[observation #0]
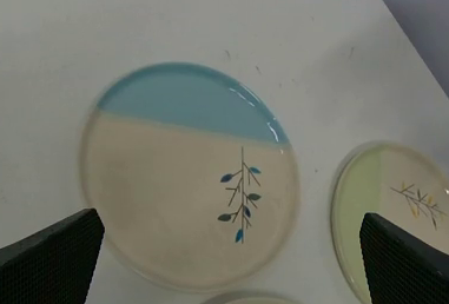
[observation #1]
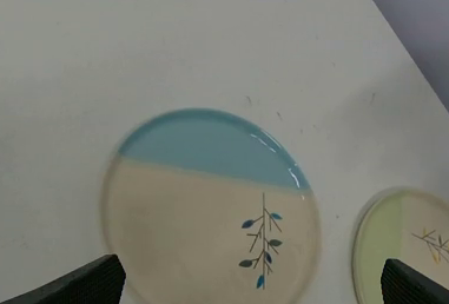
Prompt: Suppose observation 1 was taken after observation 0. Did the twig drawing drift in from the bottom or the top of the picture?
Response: the top

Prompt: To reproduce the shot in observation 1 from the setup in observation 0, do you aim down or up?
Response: up

